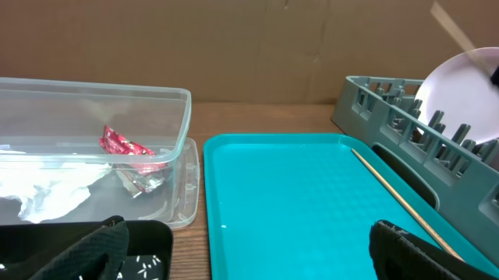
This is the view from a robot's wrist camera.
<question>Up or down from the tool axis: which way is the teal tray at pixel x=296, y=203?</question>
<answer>Down.</answer>
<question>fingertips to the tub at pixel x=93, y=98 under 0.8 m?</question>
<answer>Yep.</answer>
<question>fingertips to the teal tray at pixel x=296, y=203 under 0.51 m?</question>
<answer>Yep.</answer>
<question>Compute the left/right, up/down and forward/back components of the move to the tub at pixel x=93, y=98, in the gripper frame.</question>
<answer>0.231 m to the left / 0.034 m down / 0.287 m forward.</answer>
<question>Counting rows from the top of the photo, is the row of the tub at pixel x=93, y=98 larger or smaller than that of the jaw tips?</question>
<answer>Smaller.</answer>
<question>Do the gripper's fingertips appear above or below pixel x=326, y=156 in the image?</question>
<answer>Below.</answer>
